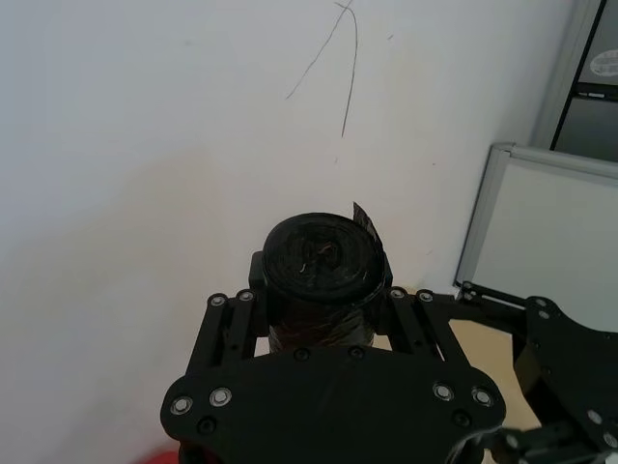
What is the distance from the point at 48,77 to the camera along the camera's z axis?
179 millimetres

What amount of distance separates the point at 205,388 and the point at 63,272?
15.9 centimetres

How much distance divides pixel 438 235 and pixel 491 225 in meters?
0.14

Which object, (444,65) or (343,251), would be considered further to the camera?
(444,65)

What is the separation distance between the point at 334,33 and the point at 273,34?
60 mm

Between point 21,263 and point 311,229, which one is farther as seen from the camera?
point 21,263

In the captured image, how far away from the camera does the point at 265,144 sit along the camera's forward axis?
288 millimetres

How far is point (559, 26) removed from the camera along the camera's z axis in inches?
26.66

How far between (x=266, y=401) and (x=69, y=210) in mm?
169

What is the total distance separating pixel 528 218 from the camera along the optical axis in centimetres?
65.1

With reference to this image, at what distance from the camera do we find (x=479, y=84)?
1.693 feet

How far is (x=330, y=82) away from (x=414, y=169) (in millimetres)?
209

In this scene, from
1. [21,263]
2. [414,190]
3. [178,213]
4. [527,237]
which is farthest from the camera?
[527,237]

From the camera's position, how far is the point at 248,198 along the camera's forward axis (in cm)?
29.9

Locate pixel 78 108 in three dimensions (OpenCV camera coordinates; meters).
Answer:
(-0.118, -0.060, 0.192)

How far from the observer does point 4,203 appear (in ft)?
0.62

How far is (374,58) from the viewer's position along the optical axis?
33.5 cm

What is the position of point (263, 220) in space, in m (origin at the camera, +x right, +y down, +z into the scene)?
(-0.040, -0.004, 0.321)

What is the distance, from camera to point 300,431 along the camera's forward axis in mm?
100

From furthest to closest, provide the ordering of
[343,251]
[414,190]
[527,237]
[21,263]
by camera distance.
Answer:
[527,237] > [414,190] > [21,263] > [343,251]

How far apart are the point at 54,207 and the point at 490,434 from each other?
8.80 inches

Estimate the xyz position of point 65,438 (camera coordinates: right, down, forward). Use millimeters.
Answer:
(-182, 157, 279)

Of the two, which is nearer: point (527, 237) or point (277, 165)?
point (277, 165)
